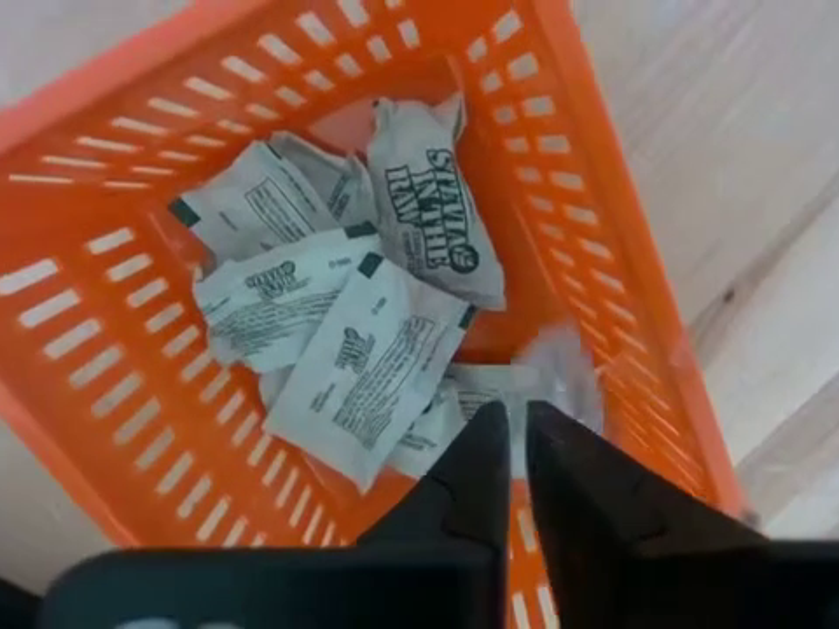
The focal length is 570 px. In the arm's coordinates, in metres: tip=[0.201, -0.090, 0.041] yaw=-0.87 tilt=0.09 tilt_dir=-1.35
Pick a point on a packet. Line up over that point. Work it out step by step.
Packet: at (429, 221)
Where the gripper would land: (482, 323)
Offset right in the image ≈ -0.014 m
Offset up in the image ≈ 0.030 m
Image right, in the arm's axes = (cos(yaw), sin(yaw)) = (cos(-0.87), sin(-0.87)) = (0.645, -0.764)
Image up, in the arm's axes = (-sin(yaw), cos(yaw)) = (0.764, 0.645)
Move = offset right · image right + offset up · image up = -0.014 · (0.645, -0.764) + 0.030 · (0.764, 0.645) = (0.014, 0.030) m
Target = tip + move = (0.201, -0.090) + (0.014, 0.030) = (0.215, -0.060) m
Length of the move = √(0.014² + 0.030²) = 0.033 m
Lined up before moving (within 0.02 m)? 0.033 ≥ 0.02, so no
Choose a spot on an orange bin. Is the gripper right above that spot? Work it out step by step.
Orange bin: at (48, 254)
Where the gripper would land: (482, 323)
Offset right in the image ≈ -0.090 m
Offset up in the image ≈ 0.030 m
Image right, in the arm's axes = (cos(yaw), sin(yaw)) = (cos(-0.87), sin(-0.87)) = (0.645, -0.764)
Image up, in the arm's axes = (-sin(yaw), cos(yaw)) = (0.764, 0.645)
Move = offset right · image right + offset up · image up = -0.090 · (0.645, -0.764) + 0.030 · (0.764, 0.645) = (-0.035, 0.088) m
Target = tip + move = (0.201, -0.090) + (-0.035, 0.088) = (0.166, -0.002) m
Length of the move = √((-0.035)² + 0.088²) = 0.095 m
Lined up (within 0.02 m)? 0.095 ≥ 0.02, so no
